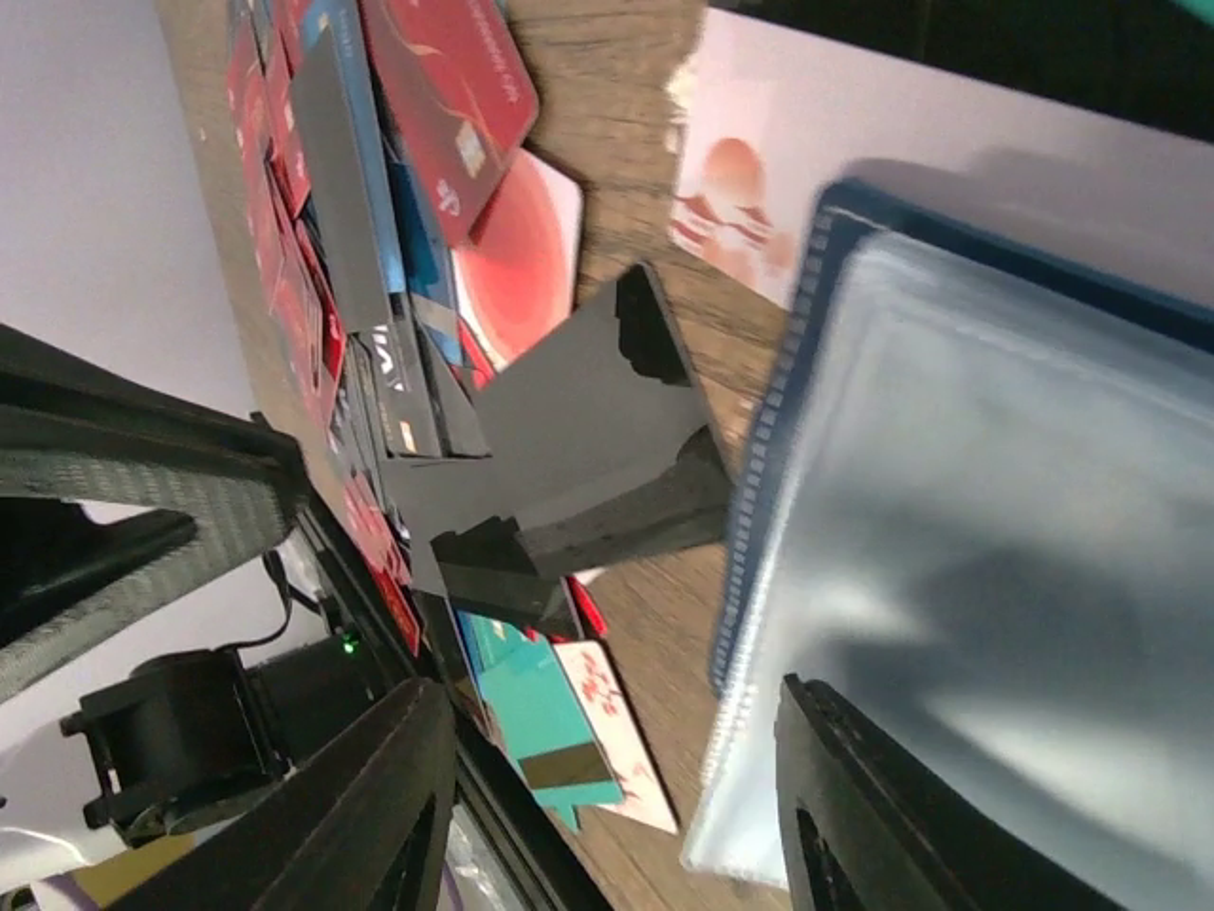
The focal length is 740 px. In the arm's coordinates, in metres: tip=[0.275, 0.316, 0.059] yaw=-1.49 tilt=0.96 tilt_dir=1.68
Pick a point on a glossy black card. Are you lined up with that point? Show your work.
Glossy black card: at (596, 422)
Going straight down, the gripper lands at: (782, 633)
Offset right in the picture ≈ -0.066 m
Offset up in the picture ≈ 0.008 m
Picture right, in the arm's axes = (cos(yaw), sin(yaw)) = (cos(-1.49), sin(-1.49)) = (0.081, -0.997)
Picture up, in the arm's axes = (-sin(yaw), cos(yaw)) = (0.997, 0.081)
Move = offset right × picture right + offset up × picture up = -0.066 × (0.081, -0.997) + 0.008 × (0.997, 0.081) = (0.003, 0.066) m
Goal = tip + move = (0.275, 0.316) + (0.003, 0.066) = (0.278, 0.382) m
Distance to move = √(0.003² + 0.066²) = 0.066 m
Lined up (within 0.02 m)? 0.066 ≥ 0.02, so no
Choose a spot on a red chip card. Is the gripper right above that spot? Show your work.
Red chip card: at (448, 65)
Going straight down, the gripper lands at: (782, 633)
Offset right in the picture ≈ -0.117 m
Offset up in the picture ≈ 0.079 m
Picture right, in the arm's axes = (cos(yaw), sin(yaw)) = (cos(-1.49), sin(-1.49)) = (0.081, -0.997)
Picture up, in the arm's axes = (-sin(yaw), cos(yaw)) = (0.997, 0.081)
Move = offset right × picture right + offset up × picture up = -0.117 × (0.081, -0.997) + 0.079 × (0.997, 0.081) = (0.069, 0.123) m
Goal = tip + move = (0.275, 0.316) + (0.069, 0.123) = (0.344, 0.439) m
Distance to move = √(0.069² + 0.123²) = 0.141 m
Lined up (within 0.02 m)? 0.141 ≥ 0.02, so no
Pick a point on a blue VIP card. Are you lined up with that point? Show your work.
Blue VIP card: at (351, 55)
Going straight down, the gripper lands at: (782, 633)
Offset right in the picture ≈ -0.174 m
Offset up in the picture ≈ 0.082 m
Picture right, in the arm's axes = (cos(yaw), sin(yaw)) = (cos(-1.49), sin(-1.49)) = (0.081, -0.997)
Picture up, in the arm's axes = (-sin(yaw), cos(yaw)) = (0.997, 0.081)
Move = offset right × picture right + offset up × picture up = -0.174 × (0.081, -0.997) + 0.082 × (0.997, 0.081) = (0.068, 0.180) m
Goal = tip + move = (0.275, 0.316) + (0.068, 0.180) = (0.343, 0.496) m
Distance to move = √(0.068² + 0.180²) = 0.192 m
Lined up (within 0.02 m)? 0.192 ≥ 0.02, so no
